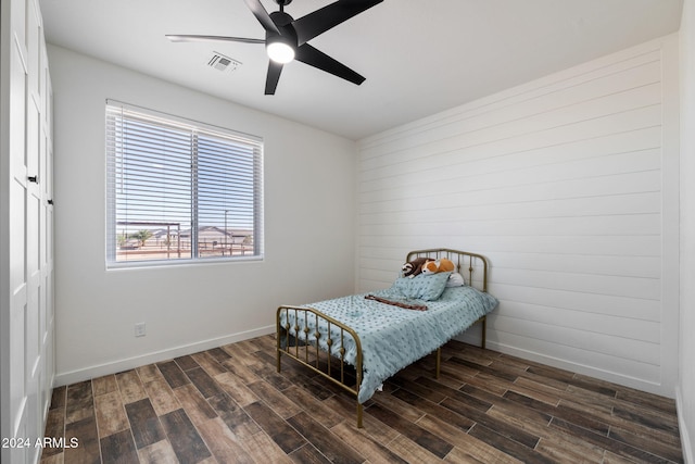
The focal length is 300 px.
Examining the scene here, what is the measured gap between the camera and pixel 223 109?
3307 millimetres

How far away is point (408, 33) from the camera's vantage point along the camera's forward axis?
2.24 meters

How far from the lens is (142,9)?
199cm

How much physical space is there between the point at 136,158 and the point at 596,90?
4189 mm

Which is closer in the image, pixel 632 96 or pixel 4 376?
pixel 4 376

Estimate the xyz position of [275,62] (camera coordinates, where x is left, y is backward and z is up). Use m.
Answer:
(0.49, -2.01, 1.14)

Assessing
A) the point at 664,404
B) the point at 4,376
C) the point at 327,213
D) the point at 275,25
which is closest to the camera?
the point at 4,376

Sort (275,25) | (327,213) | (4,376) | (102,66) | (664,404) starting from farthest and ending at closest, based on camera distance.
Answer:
(327,213), (102,66), (664,404), (275,25), (4,376)

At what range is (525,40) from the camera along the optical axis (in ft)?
7.61

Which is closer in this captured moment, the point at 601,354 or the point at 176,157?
the point at 601,354

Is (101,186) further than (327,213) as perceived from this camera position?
No

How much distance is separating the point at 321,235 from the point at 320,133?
1.46 metres

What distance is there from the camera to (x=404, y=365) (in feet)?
6.90

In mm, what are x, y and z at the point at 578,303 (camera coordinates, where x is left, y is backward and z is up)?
(-2061, -2658, -640)

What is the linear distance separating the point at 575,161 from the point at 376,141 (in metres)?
2.47

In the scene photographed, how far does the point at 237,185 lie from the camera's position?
3.50m

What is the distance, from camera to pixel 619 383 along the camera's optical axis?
8.06 feet

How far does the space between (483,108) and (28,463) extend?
421 centimetres

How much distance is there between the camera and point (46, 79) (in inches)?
71.5

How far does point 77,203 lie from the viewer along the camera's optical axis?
97.2 inches

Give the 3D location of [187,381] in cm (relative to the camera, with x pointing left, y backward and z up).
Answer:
(134, -250, -126)

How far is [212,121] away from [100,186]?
124cm

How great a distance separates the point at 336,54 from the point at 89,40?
192 cm
